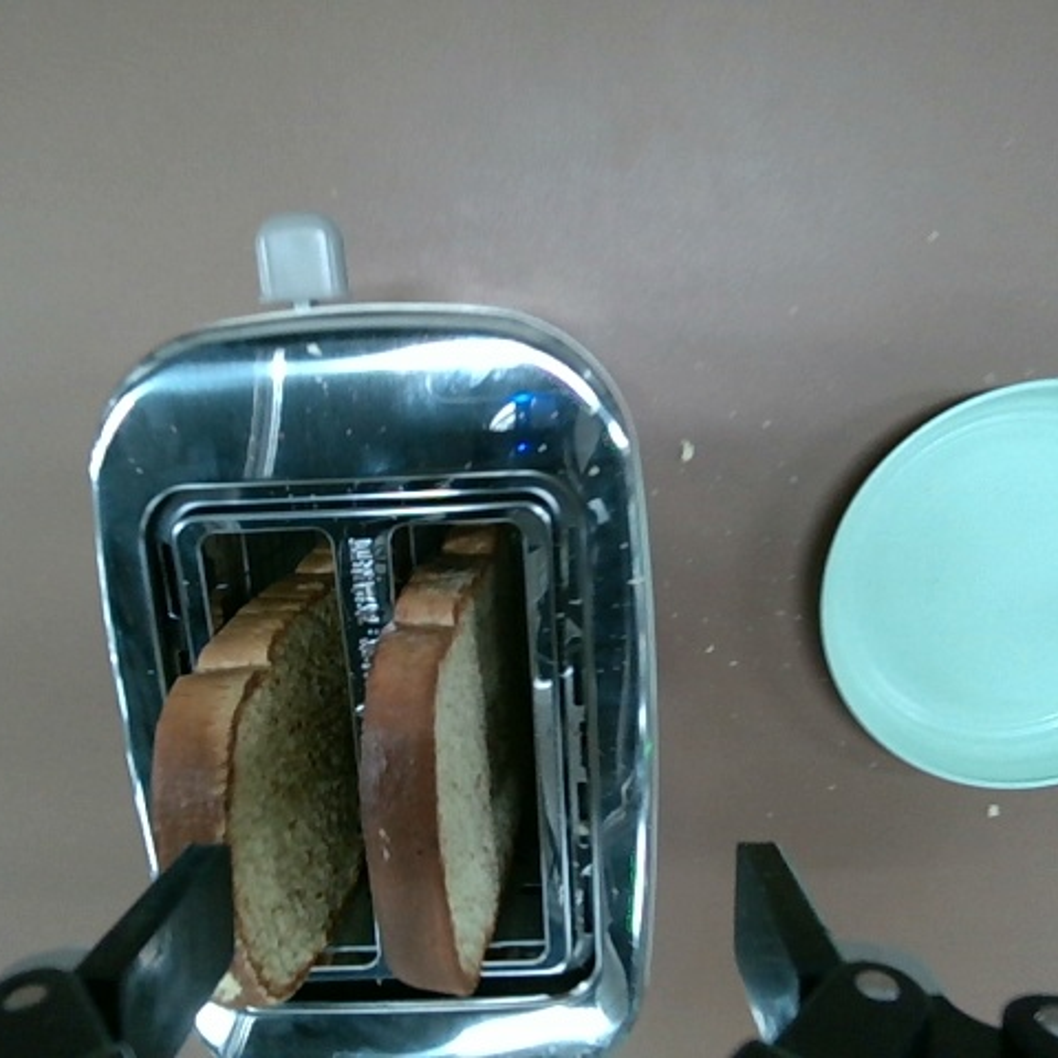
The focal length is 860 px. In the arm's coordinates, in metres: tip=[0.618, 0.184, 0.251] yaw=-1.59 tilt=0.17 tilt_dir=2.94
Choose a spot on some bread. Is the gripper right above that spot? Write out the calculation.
Bread: at (256, 761)
Spot straight below the gripper: (514, 669)
Error right in the picture: about -0.065 m
Error up in the picture: about -0.008 m
Picture right, in the arm's axes = (cos(yaw), sin(yaw)) = (cos(-1.59), sin(-1.59)) = (-0.019, -1.000)
Picture up, in the arm's axes = (-sin(yaw), cos(yaw)) = (1.000, -0.019)
Move = error right * picture right + error up * picture up = -0.065 * (-0.019, -1.000) + (-0.008) * (1.000, -0.019) = (-0.007, 0.065) m
Target = tip + move = (0.618, 0.184) + (-0.007, 0.065) = (0.611, 0.249) m
Length of the move = sqrt((-0.007)^2 + 0.065^2) = 0.065 m
Lined up (within 0.02 m)? 0.065 >= 0.02, so no
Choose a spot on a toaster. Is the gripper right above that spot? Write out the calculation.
Toaster: at (360, 430)
Spot straight below the gripper: (514, 669)
Error right in the picture: about -0.037 m
Error up in the picture: about 0.073 m
Picture right, in the arm's axes = (cos(yaw), sin(yaw)) = (cos(-1.59), sin(-1.59)) = (-0.019, -1.000)
Picture up, in the arm's axes = (-sin(yaw), cos(yaw)) = (1.000, -0.019)
Move = error right * picture right + error up * picture up = -0.037 * (-0.019, -1.000) + 0.073 * (1.000, -0.019) = (0.074, 0.036) m
Target = tip + move = (0.618, 0.184) + (0.074, 0.036) = (0.692, 0.220) m
Length of the move = sqrt(0.074^2 + 0.036^2) = 0.082 m
Lined up (within 0.02 m)? 0.082 >= 0.02, so no
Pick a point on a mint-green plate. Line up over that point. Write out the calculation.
Mint-green plate: at (1030, 578)
Spot straight below the gripper: (514, 669)
Error right in the picture: about 0.240 m
Error up in the picture: about -0.026 m, ignoring height (the point only appears above the landing spot because of the viewpoint)
Picture right, in the arm's axes = (cos(yaw), sin(yaw)) = (cos(-1.59), sin(-1.59)) = (-0.019, -1.000)
Picture up, in the arm's axes = (-sin(yaw), cos(yaw)) = (1.000, -0.019)
Move = error right * picture right + error up * picture up = 0.240 * (-0.019, -1.000) + (-0.026) * (1.000, -0.019) = (-0.031, -0.240) m
Target = tip + move = (0.618, 0.184) + (-0.031, -0.240) = (0.587, -0.056) m
Length of the move = sqrt((-0.031)^2 + (-0.240)^2) = 0.242 m
Lined up already (within 0.02 m)? 0.242 >= 0.02, so no
